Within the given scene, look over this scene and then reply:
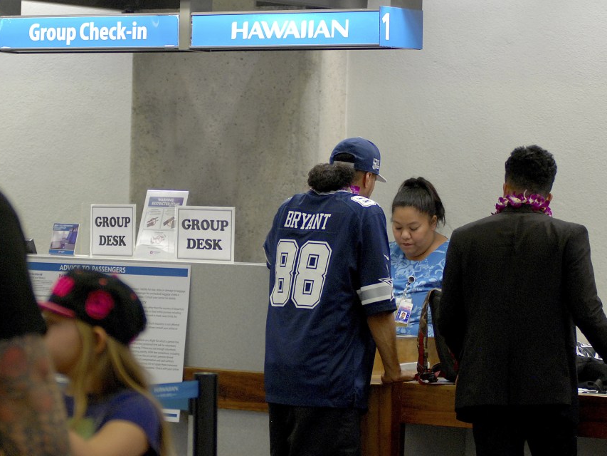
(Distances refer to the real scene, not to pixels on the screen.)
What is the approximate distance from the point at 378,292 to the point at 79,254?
3905mm

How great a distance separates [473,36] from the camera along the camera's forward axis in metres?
10.4

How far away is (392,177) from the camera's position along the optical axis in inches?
422

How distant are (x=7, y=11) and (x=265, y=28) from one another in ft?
5.23

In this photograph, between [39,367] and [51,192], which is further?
[51,192]

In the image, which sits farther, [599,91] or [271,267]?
[599,91]

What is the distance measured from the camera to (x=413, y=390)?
7.31 meters

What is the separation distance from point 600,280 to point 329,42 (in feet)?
9.30

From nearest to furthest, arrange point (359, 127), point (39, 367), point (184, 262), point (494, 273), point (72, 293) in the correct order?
point (39, 367)
point (72, 293)
point (494, 273)
point (184, 262)
point (359, 127)

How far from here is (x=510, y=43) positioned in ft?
33.6

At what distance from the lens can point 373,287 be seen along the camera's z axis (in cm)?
653

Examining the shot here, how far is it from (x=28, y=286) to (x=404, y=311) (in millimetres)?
5570

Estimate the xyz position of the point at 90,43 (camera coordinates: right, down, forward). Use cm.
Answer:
(-99, -86, 837)

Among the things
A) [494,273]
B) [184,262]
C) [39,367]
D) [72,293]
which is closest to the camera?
[39,367]

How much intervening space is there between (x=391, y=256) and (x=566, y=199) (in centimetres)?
164

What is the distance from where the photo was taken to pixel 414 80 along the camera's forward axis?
10681mm

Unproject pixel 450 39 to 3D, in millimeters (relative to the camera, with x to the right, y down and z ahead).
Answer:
(859, -1103, 10518)

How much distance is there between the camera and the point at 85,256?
30.4 feet

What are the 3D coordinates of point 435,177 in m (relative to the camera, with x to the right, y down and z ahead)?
(0.78, -0.30, 10.55)

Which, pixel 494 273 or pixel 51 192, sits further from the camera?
pixel 51 192

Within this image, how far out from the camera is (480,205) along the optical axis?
1037 centimetres

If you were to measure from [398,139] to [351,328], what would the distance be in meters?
4.21

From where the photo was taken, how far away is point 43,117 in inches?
496
